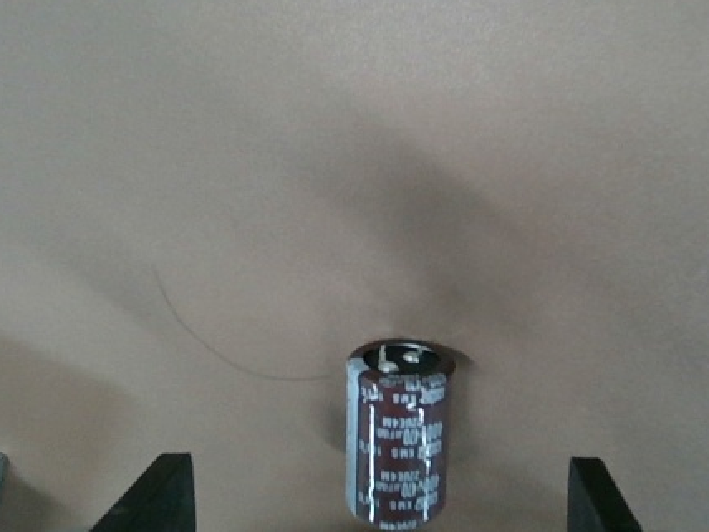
Tell me how far into the scene the capacitor @ (398, 435) sits, measured from the camera. Report lengths in millimetres. No need to be exact.
Answer: 173
Camera distance of the surface at (188, 108) (millimetres)? No need to be exact.
Answer: 191
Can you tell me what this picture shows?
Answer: A dark reddish-brown cylindrical capacitor with white printing sits on a plain pale surface, with two dark gripper fingertips at the bottom of the view.
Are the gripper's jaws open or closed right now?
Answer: Open
What distance is the surface at (50, 113) from the camera at (millimetres)? No need to be exact.
Answer: 203
Say whether the surface at (461, 375) is located less than 86 millimetres from the camera that shot this. Write 1 for yes and 0 for no.
Answer: 0
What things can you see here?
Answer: A capacitor, two dark gripper fingers, a plain pale surface
